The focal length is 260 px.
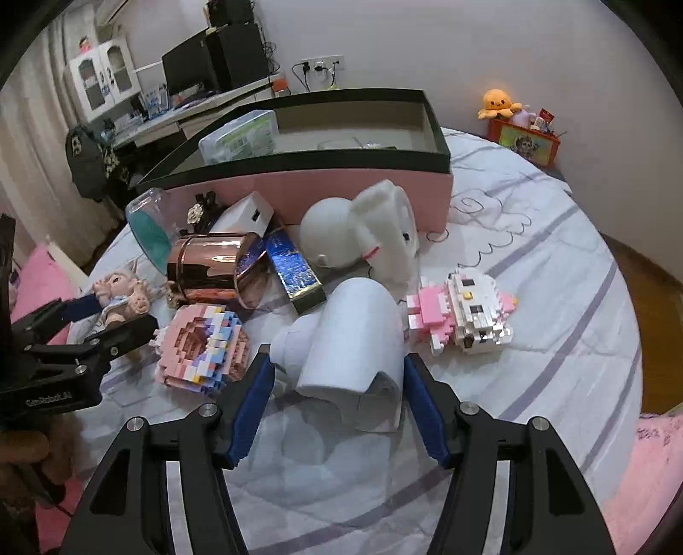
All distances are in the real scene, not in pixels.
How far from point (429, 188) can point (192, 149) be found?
10.88 inches

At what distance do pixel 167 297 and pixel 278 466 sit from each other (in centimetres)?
12.3

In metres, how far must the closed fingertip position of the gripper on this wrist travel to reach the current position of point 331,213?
0.081

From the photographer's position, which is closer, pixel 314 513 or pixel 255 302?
pixel 314 513

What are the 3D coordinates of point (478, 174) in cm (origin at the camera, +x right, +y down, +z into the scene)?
(13.6, -11.4, 20.7)

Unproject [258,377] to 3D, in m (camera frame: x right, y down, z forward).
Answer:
(-0.030, 0.032, 0.094)

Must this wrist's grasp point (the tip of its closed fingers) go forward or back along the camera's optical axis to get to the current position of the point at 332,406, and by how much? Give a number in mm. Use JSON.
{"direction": "back", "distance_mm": 18}

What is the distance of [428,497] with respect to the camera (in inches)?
3.13

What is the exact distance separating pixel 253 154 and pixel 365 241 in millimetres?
194

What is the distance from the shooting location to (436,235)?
0.550 feet

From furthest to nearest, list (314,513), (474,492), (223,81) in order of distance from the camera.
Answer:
(223,81), (314,513), (474,492)

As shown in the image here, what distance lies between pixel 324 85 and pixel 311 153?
4.405 feet

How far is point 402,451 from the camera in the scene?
0.094 m

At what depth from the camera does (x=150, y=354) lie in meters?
0.136

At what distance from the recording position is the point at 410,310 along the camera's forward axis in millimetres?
120

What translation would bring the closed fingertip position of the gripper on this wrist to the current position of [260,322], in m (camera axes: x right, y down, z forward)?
(-0.044, -0.020, 0.015)

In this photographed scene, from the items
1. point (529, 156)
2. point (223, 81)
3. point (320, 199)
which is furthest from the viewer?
point (223, 81)

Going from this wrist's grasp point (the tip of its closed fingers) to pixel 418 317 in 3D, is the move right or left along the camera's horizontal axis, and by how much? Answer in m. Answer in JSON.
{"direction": "right", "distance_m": 0.036}

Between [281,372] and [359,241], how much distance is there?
0.073 m

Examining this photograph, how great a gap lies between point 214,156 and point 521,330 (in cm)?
28.3

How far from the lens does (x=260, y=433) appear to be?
0.348 ft

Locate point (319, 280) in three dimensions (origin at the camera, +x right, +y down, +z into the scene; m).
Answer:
(-0.010, -0.008, 0.156)

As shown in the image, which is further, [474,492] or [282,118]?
[282,118]

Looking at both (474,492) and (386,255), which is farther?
(386,255)

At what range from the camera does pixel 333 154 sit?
14.2 cm

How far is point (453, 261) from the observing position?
0.152m

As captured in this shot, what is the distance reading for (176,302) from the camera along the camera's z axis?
0.143 meters
